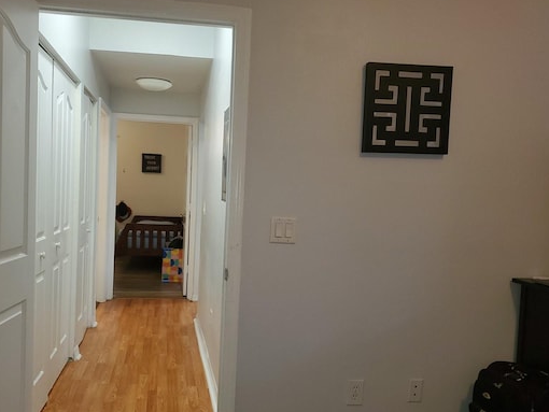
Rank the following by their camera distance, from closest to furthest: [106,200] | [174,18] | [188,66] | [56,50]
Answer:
1. [174,18]
2. [56,50]
3. [188,66]
4. [106,200]

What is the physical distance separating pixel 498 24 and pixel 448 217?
34.0 inches

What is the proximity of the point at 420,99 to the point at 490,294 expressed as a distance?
3.07 feet

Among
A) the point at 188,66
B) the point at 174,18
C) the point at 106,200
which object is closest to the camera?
the point at 174,18

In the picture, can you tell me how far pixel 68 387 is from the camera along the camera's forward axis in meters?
2.71

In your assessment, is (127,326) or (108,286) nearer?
(127,326)

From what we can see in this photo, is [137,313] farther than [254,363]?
Yes

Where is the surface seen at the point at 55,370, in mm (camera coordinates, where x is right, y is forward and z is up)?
(-1352, 2712, -1016)

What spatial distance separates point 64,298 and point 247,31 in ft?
6.85

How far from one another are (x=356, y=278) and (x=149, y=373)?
5.76 feet

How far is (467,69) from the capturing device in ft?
6.71

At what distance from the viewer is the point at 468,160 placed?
206cm

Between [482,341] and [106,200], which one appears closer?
[482,341]

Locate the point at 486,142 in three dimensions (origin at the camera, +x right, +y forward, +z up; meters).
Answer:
(0.93, 2.07, 0.28)

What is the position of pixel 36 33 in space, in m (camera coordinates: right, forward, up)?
(-0.92, 1.74, 0.66)

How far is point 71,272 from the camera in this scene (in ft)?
10.0

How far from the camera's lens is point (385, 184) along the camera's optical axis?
79.3 inches

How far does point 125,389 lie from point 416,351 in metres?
1.76

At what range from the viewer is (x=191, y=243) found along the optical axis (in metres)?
4.92

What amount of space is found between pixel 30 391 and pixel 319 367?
3.98ft

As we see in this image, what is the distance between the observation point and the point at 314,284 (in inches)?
78.2

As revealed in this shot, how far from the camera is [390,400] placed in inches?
80.7

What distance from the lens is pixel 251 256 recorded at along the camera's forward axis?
194 centimetres
